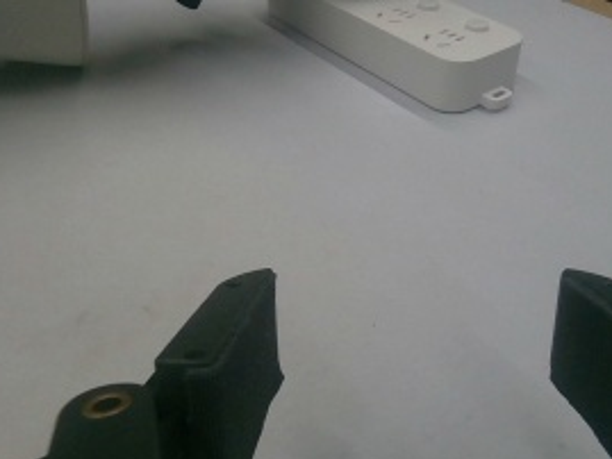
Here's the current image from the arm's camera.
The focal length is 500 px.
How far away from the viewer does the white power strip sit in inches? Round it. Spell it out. eleven inches
